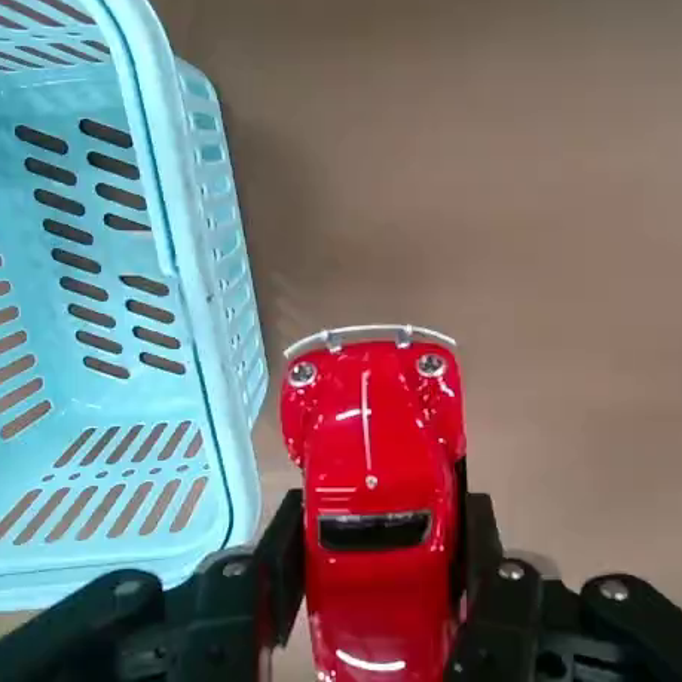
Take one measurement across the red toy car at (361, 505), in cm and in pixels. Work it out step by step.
Physical size ≈ 3.6 cm
Opposite edges: (305, 509), (462, 499)
Size in pixels = sqrt((462 - 305)^2 + (509 - 499)^2) = 157 px
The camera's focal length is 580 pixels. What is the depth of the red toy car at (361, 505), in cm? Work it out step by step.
Distance = focal length * physical size / size in pixels = 580 * 3.6 / 157 = 13.3 cm
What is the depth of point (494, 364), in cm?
46.2
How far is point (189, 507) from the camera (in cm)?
36.3
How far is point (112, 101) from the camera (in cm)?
39.5
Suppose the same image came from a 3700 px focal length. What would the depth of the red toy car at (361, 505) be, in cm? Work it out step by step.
Distance = focal length * physical size / size in pixels = 3700 * 3.6 / 157 = 84.8 cm
